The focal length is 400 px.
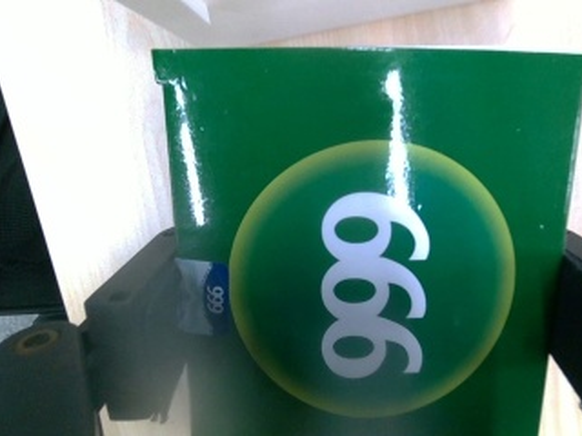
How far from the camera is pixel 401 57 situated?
6.7 cm

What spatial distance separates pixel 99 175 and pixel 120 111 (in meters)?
0.034

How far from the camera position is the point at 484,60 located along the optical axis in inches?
2.59

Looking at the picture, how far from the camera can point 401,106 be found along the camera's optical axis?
6.9cm

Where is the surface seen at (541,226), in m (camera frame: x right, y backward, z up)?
(0.048, -0.072, -0.002)

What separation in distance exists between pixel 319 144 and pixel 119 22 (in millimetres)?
164

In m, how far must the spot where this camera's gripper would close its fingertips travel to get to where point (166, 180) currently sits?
0.123

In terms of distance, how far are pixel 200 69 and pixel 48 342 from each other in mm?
52

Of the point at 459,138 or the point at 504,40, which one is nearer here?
the point at 459,138

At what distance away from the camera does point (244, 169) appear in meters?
0.075

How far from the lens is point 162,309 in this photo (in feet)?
0.255

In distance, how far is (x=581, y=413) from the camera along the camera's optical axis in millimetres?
201

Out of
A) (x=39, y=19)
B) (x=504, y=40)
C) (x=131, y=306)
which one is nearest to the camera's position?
(x=131, y=306)

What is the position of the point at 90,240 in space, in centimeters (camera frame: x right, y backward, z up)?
(-10.3, -21.3, -1.2)

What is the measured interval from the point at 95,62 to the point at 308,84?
165 mm

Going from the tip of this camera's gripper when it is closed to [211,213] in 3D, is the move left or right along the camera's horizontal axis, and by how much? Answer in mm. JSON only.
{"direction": "left", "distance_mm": 34}

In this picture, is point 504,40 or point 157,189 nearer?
point 504,40

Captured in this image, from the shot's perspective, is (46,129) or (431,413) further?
(46,129)

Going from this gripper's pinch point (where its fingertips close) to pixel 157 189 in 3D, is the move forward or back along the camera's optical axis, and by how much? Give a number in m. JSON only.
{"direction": "forward", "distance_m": 0.092}

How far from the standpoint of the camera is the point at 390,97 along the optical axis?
0.069 metres

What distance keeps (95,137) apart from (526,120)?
193mm

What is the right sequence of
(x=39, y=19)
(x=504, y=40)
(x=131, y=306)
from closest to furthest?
(x=131, y=306)
(x=504, y=40)
(x=39, y=19)

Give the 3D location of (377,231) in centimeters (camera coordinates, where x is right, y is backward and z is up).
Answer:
(1.6, -7.3, -0.3)

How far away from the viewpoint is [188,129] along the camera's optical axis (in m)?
0.075

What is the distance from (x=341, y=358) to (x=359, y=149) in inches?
1.65

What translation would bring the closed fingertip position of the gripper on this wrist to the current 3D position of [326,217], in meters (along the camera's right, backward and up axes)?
(-0.012, 0.037, 0.007)

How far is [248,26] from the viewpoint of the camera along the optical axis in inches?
6.16
